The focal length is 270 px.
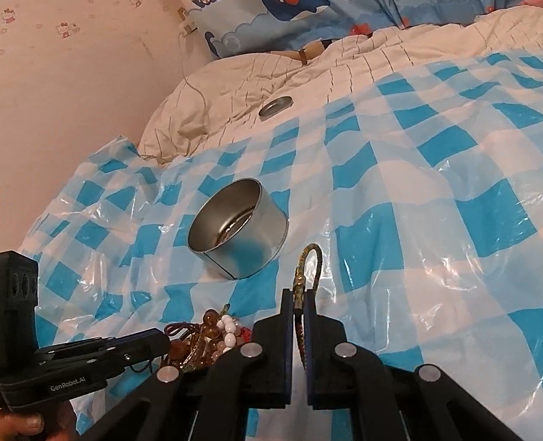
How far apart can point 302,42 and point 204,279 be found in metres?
0.985

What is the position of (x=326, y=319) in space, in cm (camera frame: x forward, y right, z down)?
(9.5, 2.0, 3.8)

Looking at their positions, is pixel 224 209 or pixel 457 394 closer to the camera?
pixel 457 394

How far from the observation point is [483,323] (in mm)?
101

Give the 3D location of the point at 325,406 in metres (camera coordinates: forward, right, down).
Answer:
(0.062, 0.014, 0.053)

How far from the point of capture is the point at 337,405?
0.203 ft

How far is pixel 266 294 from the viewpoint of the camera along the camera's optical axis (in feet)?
0.697

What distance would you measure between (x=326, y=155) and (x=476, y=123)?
184mm

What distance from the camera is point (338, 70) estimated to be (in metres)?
0.641

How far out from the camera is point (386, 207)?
186 mm

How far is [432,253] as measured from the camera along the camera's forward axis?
153 mm

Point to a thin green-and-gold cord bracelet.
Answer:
[312,266]

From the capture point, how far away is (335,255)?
7.77 inches

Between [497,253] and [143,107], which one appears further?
[143,107]

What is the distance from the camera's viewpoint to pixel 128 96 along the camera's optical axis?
0.934 metres

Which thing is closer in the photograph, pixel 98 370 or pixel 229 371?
pixel 229 371

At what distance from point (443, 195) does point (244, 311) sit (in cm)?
18.8

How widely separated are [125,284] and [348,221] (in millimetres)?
354
